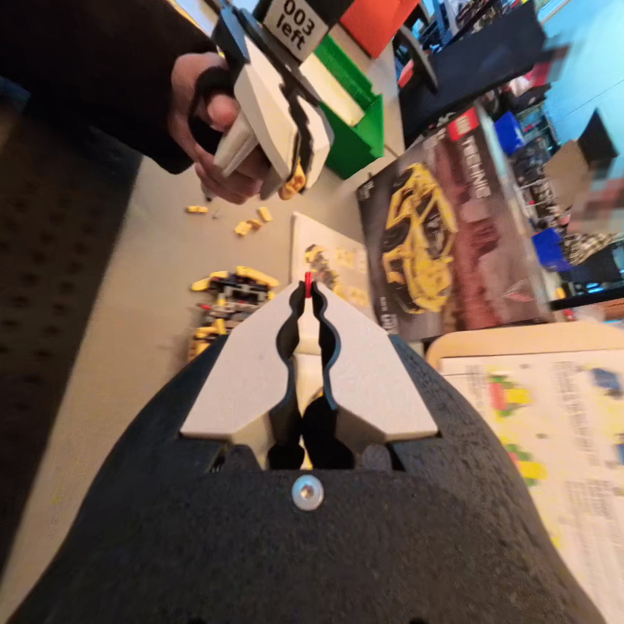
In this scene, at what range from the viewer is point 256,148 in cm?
19.5

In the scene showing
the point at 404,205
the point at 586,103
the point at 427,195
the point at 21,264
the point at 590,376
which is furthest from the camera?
the point at 586,103

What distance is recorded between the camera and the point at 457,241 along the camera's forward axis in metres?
0.449

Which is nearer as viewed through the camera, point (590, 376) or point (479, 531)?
point (479, 531)

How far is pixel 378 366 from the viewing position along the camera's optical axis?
82 mm

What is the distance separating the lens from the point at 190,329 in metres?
0.327

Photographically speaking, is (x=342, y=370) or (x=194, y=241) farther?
(x=194, y=241)

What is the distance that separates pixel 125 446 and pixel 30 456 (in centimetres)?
25.6

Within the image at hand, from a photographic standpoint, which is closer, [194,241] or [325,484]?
[325,484]

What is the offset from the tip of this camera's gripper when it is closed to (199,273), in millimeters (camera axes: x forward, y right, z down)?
(198, -150, -36)

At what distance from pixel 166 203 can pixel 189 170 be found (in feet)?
0.224

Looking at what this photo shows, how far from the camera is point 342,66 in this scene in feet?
1.891

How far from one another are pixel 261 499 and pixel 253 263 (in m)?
0.384

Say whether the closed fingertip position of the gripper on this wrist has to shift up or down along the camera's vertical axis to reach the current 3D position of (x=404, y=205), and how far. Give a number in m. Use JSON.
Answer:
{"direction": "up", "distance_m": 0.201}

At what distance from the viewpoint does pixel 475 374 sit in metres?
0.383

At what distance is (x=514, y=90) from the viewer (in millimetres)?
2985

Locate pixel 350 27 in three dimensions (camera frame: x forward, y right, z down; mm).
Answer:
(795, 117, -863)

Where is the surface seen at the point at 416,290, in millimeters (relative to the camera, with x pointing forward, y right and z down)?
(497, 198, -42)

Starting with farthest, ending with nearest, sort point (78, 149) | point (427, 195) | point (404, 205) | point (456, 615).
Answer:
point (404, 205) → point (427, 195) → point (78, 149) → point (456, 615)

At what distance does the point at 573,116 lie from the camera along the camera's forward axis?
3402 mm

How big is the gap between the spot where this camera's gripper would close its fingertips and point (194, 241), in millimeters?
273

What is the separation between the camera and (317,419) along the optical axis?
0.383 m

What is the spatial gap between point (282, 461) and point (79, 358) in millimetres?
250

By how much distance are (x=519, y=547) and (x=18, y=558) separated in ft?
1.137

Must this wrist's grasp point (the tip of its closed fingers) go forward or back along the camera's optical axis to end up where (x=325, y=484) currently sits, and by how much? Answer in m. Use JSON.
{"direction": "back", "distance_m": 0.101}

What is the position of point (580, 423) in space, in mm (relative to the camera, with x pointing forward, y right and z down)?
(315, 323, 134)

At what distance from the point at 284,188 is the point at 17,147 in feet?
0.991
